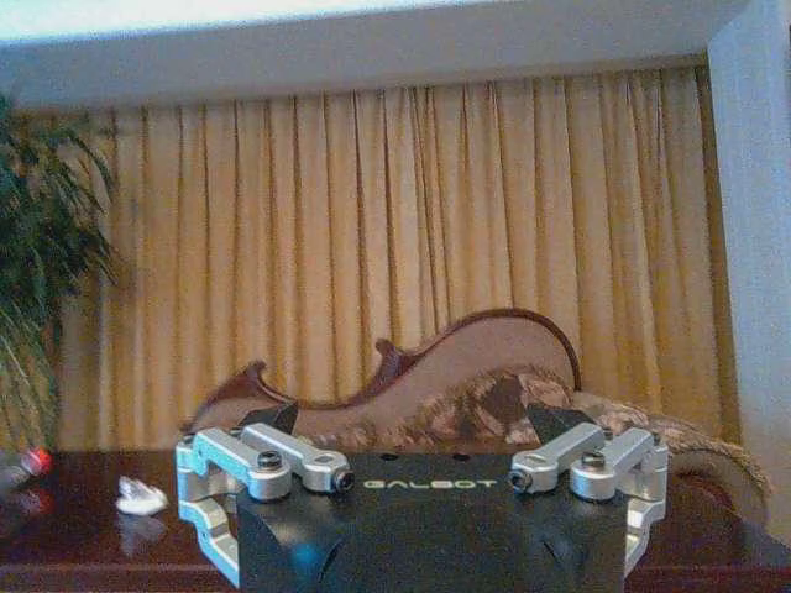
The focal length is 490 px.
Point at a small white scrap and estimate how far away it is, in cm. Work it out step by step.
Position in the image: (141, 499)
Edges: (120, 493), (166, 506)
Size in pixels = sqrt((166 - 120)^2 + (506 - 493)^2) = 48 px
True size: about 5.5 cm
Distance from the camera = focal length * true size / size in pixels = 490 * 5.5 / 48 = 56.1 cm
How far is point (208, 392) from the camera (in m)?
2.643
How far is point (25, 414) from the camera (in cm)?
207.8
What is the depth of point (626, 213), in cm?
258.1
